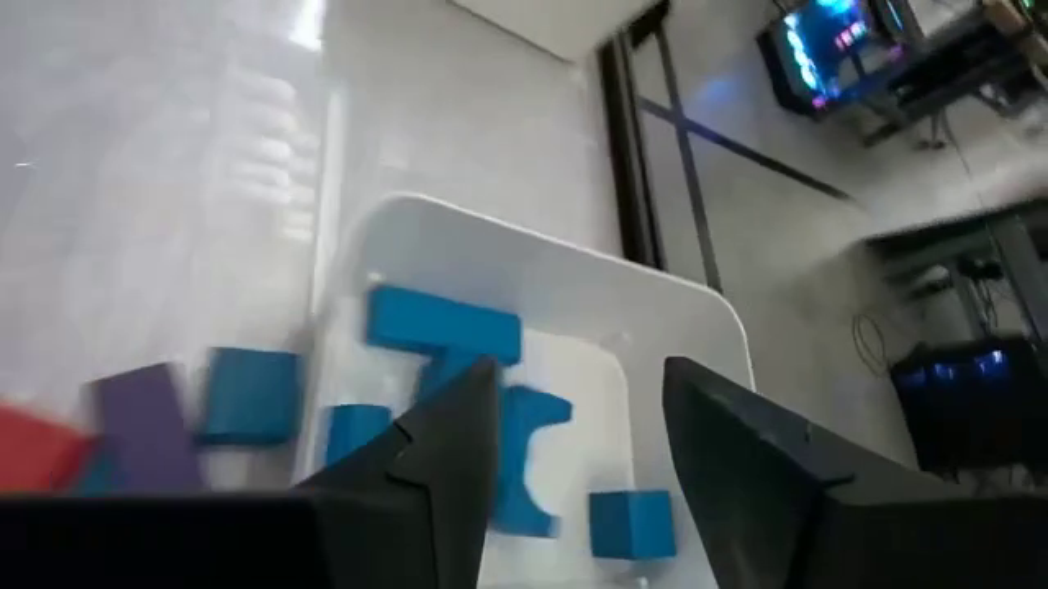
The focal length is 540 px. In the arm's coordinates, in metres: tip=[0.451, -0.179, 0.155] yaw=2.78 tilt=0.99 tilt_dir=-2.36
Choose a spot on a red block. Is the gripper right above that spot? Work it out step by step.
Red block: pixel (45, 447)
Going straight down, the gripper lands at: (351, 485)
Gap right in the image: about -0.097 m
Gap up in the image: about -0.004 m
Image right, in the arm's axes = (cos(yaw), sin(yaw)) = (cos(2.78), sin(2.78)) = (-0.935, 0.354)
Image up, in the arm's axes = (-sin(yaw), cos(yaw)) = (-0.354, -0.935)
Move = gap right * image right + gap up * image up = -0.097 * (-0.935, 0.354) + (-0.004) * (-0.354, -0.935) = (0.092, -0.031) m
Target = tip + move = (0.451, -0.179) + (0.092, -0.031) = (0.543, -0.210) m
Length of the move = sqrt(0.092^2 + (-0.031)^2) = 0.097 m
Lined up (within 0.02 m)? 0.097 >= 0.02, so no
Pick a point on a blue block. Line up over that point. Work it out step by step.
Blue block: pixel (423, 324)
Going straight down, the gripper lands at: (351, 485)
Gap right in the image: about 0.016 m
Gap up in the image: about 0.070 m
Image right, in the arm's axes = (cos(yaw), sin(yaw)) = (cos(2.78), sin(2.78)) = (-0.935, 0.354)
Image up, in the arm's axes = (-sin(yaw), cos(yaw)) = (-0.354, -0.935)
Move = gap right * image right + gap up * image up = 0.016 * (-0.935, 0.354) + 0.070 * (-0.354, -0.935) = (-0.040, -0.060) m
Target = tip + move = (0.451, -0.179) + (-0.040, -0.060) = (0.411, -0.239) m
Length of the move = sqrt((-0.040)^2 + (-0.060)^2) = 0.072 m
Lined up to begin with (within 0.02 m)? 0.072 >= 0.02, so no
